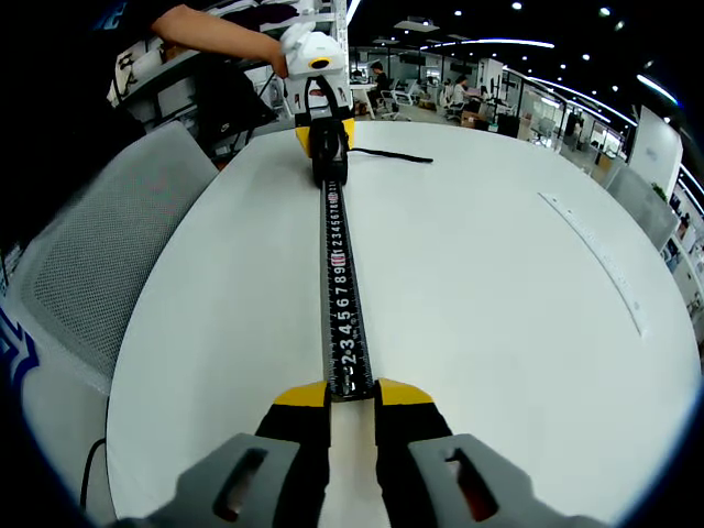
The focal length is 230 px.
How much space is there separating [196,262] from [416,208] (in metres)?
0.25

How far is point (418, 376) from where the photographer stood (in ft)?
0.43

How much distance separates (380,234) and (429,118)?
492.7cm

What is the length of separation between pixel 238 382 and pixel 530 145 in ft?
3.25

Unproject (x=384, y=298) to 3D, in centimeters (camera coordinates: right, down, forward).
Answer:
(2.1, 2.0, 17.0)

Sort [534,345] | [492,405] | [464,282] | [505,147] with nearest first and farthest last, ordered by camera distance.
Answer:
[492,405] → [534,345] → [464,282] → [505,147]

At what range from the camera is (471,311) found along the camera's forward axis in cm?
15.9

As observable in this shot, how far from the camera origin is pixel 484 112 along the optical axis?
11.055 feet

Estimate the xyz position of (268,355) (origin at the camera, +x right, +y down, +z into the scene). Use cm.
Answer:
(-5.9, 5.6, 14.1)

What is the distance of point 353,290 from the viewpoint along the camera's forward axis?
15.8 centimetres

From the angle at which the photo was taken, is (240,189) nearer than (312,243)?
No

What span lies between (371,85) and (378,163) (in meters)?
4.34

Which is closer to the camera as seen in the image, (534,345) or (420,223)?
(534,345)

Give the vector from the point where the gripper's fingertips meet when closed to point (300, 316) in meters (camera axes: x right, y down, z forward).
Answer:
(-0.044, -0.030, 0.036)

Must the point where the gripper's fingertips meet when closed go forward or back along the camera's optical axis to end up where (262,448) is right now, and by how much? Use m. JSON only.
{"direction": "back", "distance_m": 0.075}

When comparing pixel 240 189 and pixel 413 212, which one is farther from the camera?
pixel 240 189

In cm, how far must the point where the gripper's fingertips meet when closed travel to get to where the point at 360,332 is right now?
2.8

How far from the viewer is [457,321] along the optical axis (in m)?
0.15

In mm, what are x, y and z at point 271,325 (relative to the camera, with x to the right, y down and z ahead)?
(-61, 38, 157)

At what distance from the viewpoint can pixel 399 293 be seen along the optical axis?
0.17 meters

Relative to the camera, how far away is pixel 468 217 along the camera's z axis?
0.24m

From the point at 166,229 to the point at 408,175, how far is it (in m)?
0.37

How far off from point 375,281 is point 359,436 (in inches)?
4.48

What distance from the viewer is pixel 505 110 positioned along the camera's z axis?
10.982 ft

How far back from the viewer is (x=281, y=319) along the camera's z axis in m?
0.16

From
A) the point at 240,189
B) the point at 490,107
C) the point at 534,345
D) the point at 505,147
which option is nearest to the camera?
the point at 534,345

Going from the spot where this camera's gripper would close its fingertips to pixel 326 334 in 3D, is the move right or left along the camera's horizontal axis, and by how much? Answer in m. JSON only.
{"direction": "left", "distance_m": 0.024}
